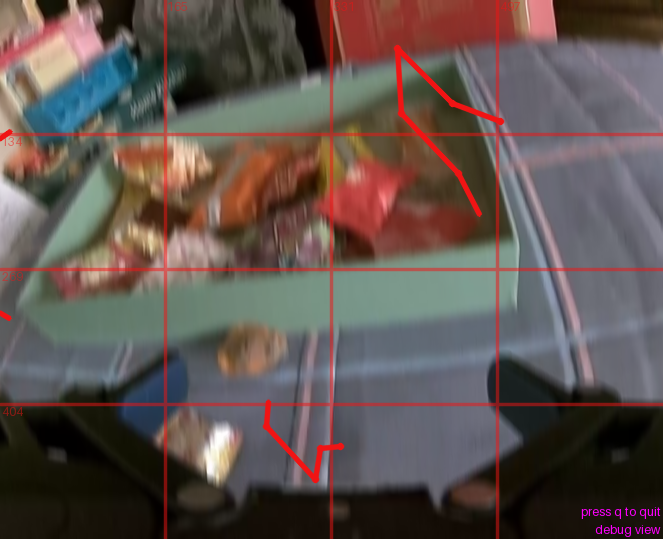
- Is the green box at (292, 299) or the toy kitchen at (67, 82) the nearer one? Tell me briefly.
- The green box is closest.
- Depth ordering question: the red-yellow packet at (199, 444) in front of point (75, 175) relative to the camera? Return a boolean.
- true
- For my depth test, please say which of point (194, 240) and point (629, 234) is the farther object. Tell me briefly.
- I think point (194, 240).
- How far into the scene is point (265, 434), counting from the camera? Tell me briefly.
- Estimated at 26.5 centimeters.
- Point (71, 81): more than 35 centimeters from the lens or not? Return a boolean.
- true
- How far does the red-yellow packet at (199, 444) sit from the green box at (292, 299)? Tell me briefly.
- Best guess: 10.5 centimeters.
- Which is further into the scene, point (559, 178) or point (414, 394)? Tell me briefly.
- Point (559, 178) is further.
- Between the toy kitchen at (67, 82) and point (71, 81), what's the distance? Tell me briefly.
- The distance is about 1.0 centimeters.
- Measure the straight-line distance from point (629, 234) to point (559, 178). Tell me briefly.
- Somewhere around 7.7 centimeters.
